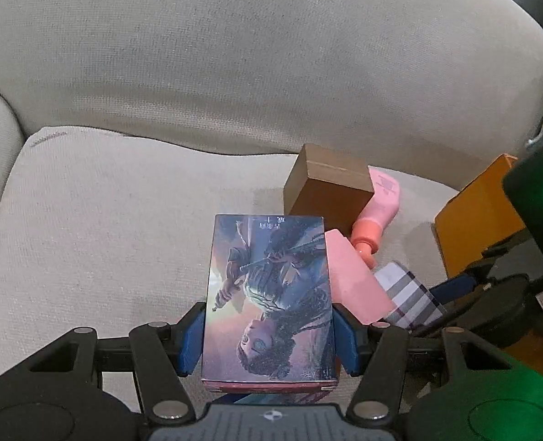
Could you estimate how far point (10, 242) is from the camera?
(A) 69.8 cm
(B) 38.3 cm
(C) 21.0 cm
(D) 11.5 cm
C
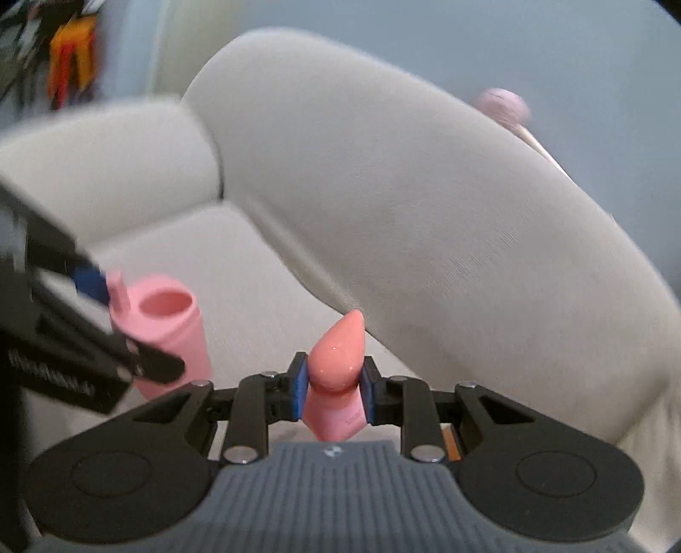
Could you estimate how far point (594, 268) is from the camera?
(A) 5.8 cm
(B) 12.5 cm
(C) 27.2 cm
C
